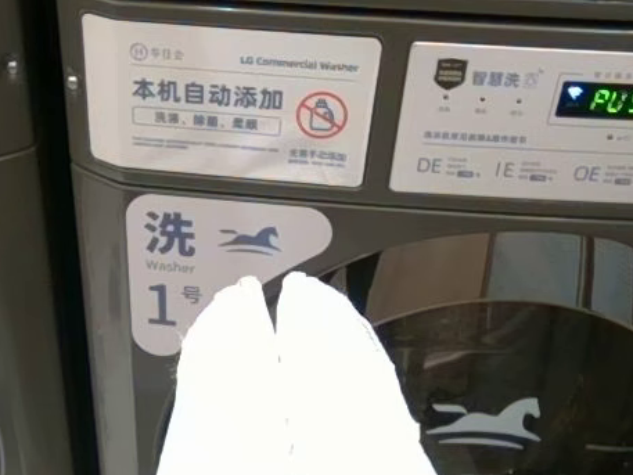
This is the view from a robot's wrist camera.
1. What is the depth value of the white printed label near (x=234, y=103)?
From the lens, the white printed label near (x=234, y=103) is about 59.3 centimeters away.
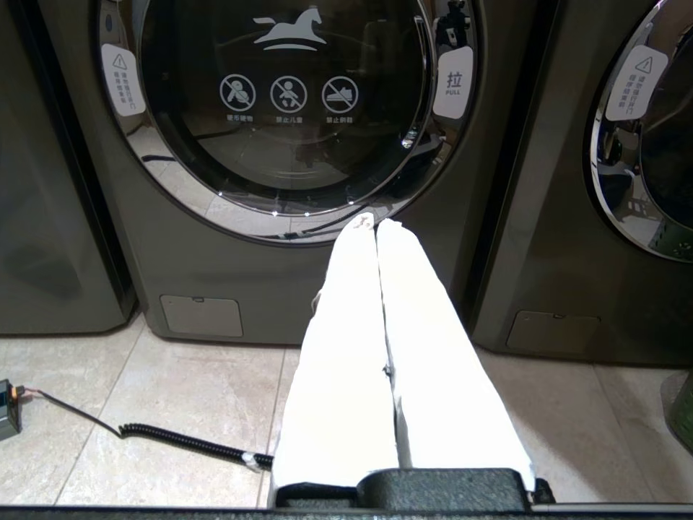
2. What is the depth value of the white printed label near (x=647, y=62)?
From the lens, the white printed label near (x=647, y=62) is about 62.6 centimeters away.
